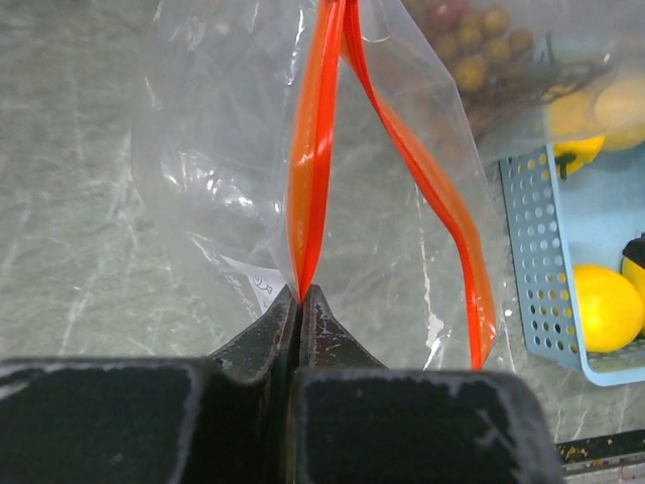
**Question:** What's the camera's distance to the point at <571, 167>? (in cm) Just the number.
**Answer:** 37.7

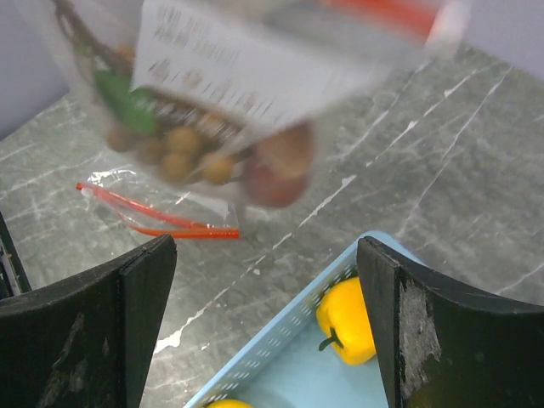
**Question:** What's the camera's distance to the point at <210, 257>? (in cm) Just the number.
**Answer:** 42.6

